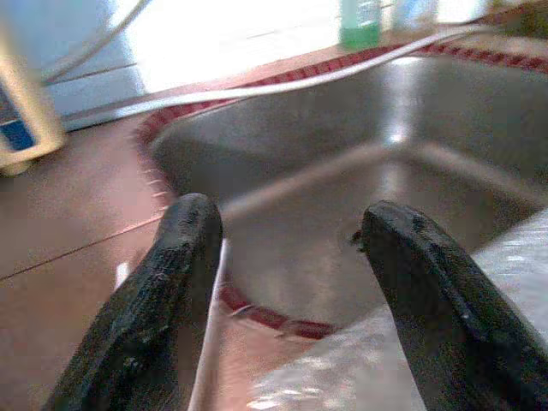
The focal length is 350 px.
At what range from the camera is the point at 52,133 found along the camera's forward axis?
0.827 feet

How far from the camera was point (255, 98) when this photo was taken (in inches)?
15.37

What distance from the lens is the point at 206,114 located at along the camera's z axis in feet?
1.223

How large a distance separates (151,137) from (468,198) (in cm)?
37.8

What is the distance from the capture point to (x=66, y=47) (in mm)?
351

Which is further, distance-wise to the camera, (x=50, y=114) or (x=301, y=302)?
(x=301, y=302)

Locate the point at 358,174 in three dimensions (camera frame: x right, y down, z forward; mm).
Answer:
(114, -47, 485)

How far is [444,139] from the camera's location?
1.561 ft

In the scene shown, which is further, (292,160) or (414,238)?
(292,160)

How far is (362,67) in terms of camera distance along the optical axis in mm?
432

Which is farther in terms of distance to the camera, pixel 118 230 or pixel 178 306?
pixel 118 230

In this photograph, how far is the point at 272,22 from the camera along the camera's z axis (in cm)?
45.2

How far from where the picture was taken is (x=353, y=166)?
0.491m

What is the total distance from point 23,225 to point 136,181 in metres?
0.075

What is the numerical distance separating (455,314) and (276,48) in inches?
18.61

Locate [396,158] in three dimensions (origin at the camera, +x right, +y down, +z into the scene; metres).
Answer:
(0.173, -0.072, 0.502)

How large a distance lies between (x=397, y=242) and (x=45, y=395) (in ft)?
0.459

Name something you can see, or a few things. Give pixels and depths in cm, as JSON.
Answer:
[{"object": "wrap", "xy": [364, 364], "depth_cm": 9.2}]
